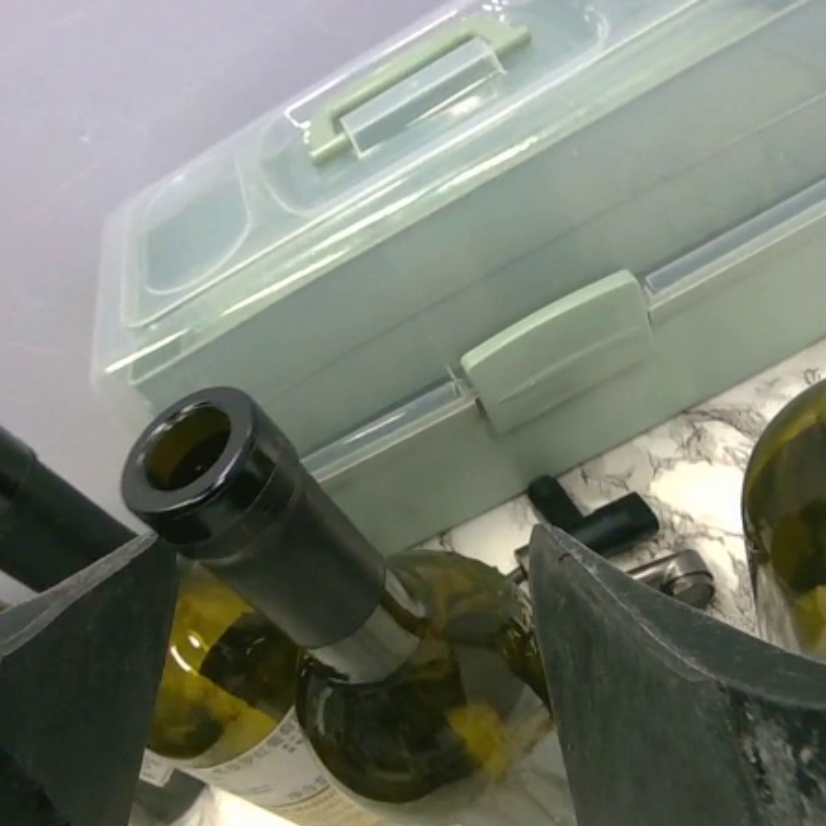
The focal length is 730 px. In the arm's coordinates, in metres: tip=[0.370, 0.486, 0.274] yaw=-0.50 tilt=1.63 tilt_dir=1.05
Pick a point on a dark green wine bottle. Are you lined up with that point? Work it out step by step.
Dark green wine bottle: pixel (420, 700)
Spot straight below the gripper: (350, 546)
Gap right in the image ≈ -0.003 m
Gap up in the image ≈ -0.014 m
Image right, in the arm's axes = (cos(yaw), sin(yaw)) = (cos(-0.50), sin(-0.50)) = (0.878, -0.479)
Image up, in the arm's axes = (-sin(yaw), cos(yaw)) = (0.479, 0.878)
Move = gap right × image right + gap up × image up = -0.003 × (0.878, -0.479) + (-0.014) × (0.479, 0.878) = (-0.009, -0.011) m
New position = tip + move = (0.370, 0.486) + (-0.009, -0.011) = (0.361, 0.475) m
Distance to move = √((-0.009)² + (-0.011)²) = 0.014 m
Lined up (within 0.02 m)? 0.014 < 0.02, so yes
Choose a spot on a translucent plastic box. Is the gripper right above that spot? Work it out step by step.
Translucent plastic box: pixel (416, 258)
Spot straight below the gripper: (350, 546)
Gap right in the image ≈ 0.000 m
Gap up in the image ≈ 0.194 m
Image right, in the arm's axes = (cos(yaw), sin(yaw)) = (cos(-0.50), sin(-0.50)) = (0.878, -0.479)
Image up, in the arm's axes = (-sin(yaw), cos(yaw)) = (0.479, 0.878)
Move = gap right × image right + gap up × image up = 0.000 × (0.878, -0.479) + 0.194 × (0.479, 0.878) = (0.093, 0.170) m
New position = tip + move = (0.370, 0.486) + (0.093, 0.170) = (0.463, 0.656) m
Distance to move = √(0.093² + 0.170²) = 0.194 m
Lined up (within 0.02 m)? 0.194 ≥ 0.02, so no
